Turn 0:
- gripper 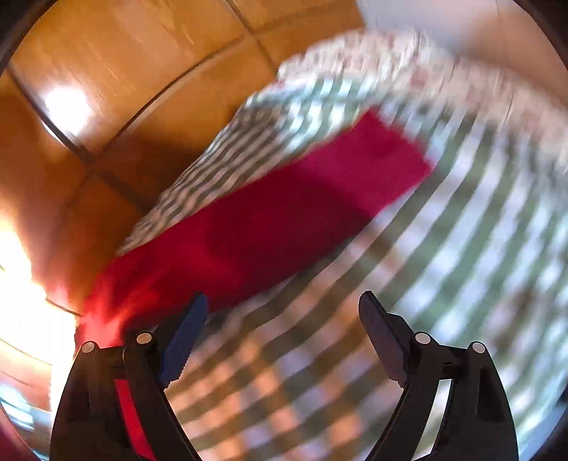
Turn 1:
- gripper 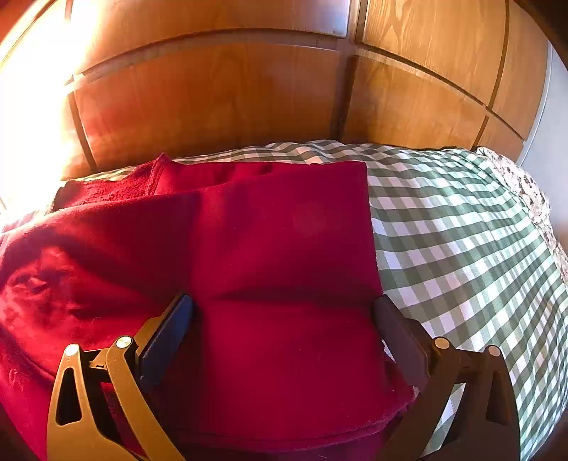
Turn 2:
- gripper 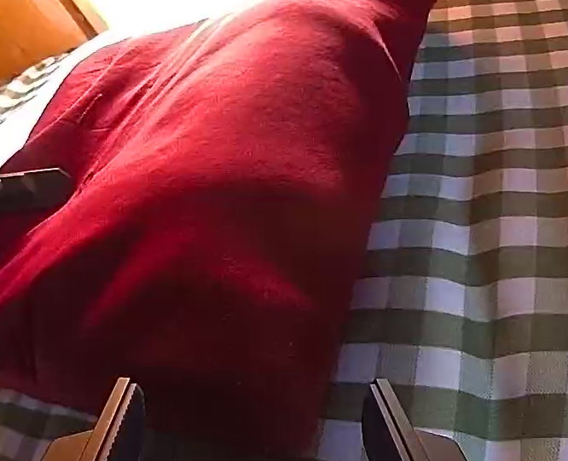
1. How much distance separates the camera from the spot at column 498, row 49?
27.4cm.
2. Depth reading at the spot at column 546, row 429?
14.1cm.
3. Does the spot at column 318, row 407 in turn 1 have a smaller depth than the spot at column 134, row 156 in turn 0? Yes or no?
Yes.
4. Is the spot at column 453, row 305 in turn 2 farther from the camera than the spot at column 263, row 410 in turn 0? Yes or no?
Yes.
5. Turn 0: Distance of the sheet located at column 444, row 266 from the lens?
12.0cm.
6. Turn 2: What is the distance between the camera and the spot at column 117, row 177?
17.1cm.
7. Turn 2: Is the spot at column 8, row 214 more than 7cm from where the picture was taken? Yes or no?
Yes.
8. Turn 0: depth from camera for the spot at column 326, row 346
13.1cm.
